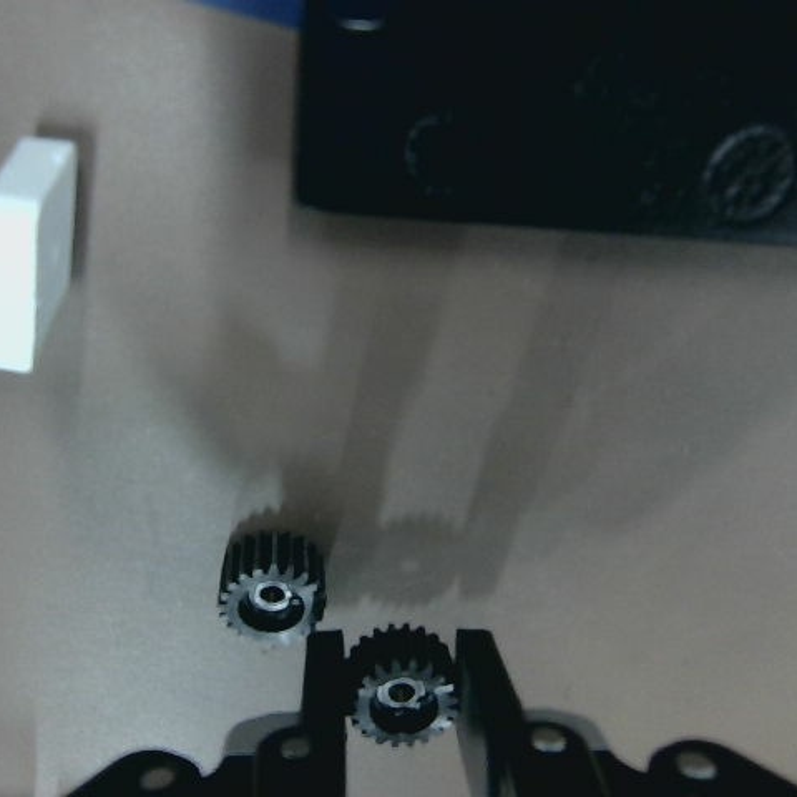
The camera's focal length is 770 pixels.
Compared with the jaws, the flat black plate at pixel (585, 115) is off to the right.
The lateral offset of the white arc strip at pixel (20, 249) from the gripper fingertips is 5.1 cm left.
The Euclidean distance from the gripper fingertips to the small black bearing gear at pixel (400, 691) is 1.0 cm.
